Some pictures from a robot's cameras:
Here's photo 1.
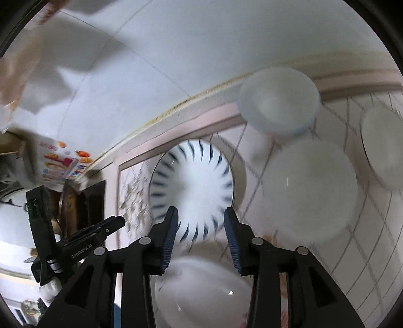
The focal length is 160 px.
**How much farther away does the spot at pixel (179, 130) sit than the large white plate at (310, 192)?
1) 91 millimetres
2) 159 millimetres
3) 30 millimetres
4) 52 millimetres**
2) 159 millimetres

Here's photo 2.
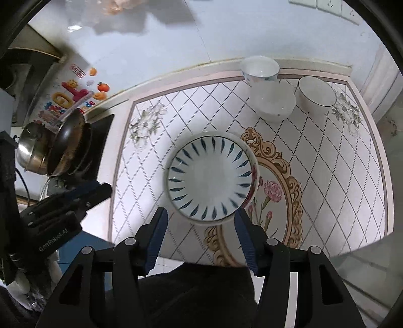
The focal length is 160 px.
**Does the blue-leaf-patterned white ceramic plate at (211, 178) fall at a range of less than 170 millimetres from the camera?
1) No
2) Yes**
1) No

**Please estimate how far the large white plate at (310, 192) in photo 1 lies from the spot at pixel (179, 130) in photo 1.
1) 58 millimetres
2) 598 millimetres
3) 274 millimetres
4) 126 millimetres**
3) 274 millimetres

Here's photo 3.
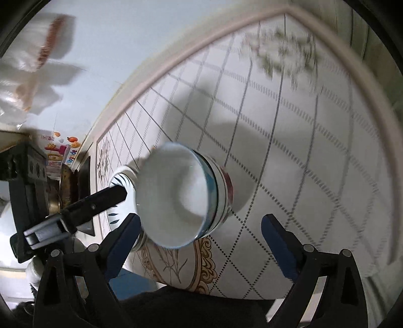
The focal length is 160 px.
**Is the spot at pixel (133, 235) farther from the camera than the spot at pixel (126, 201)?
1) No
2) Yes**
1) No

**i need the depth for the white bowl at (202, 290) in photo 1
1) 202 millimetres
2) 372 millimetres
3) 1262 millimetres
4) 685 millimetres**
1) 202 millimetres

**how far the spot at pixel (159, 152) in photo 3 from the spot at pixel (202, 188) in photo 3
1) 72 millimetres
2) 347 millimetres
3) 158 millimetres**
1) 72 millimetres

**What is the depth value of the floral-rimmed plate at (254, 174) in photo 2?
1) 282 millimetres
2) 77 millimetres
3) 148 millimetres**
1) 282 millimetres

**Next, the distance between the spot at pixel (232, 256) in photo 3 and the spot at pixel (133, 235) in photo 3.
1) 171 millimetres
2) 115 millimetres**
1) 171 millimetres

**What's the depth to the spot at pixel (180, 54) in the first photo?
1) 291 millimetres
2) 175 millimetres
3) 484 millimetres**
2) 175 millimetres

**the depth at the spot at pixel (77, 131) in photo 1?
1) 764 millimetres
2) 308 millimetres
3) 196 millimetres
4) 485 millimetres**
2) 308 millimetres

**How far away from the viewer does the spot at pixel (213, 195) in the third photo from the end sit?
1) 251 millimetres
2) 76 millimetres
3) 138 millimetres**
1) 251 millimetres

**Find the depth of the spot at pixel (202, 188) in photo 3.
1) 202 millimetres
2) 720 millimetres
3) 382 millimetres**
1) 202 millimetres

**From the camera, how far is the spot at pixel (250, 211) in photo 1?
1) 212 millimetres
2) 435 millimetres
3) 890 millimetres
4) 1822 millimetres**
1) 212 millimetres

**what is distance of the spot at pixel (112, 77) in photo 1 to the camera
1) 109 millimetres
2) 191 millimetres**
2) 191 millimetres

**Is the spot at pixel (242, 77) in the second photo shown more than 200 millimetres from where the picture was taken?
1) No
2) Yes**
2) Yes

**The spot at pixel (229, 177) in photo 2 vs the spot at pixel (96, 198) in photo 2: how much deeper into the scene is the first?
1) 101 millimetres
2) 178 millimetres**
2) 178 millimetres

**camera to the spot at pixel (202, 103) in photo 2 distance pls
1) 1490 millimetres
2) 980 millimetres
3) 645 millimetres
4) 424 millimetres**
4) 424 millimetres

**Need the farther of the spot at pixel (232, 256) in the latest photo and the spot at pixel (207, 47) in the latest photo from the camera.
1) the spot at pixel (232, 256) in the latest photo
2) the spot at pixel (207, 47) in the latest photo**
2) the spot at pixel (207, 47) in the latest photo

